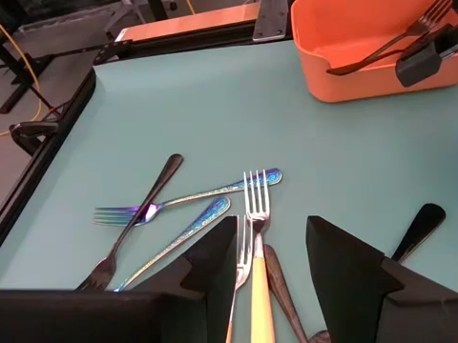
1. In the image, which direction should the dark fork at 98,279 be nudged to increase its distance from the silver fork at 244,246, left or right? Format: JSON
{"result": "left"}
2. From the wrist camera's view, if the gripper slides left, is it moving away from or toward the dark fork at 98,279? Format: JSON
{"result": "toward"}
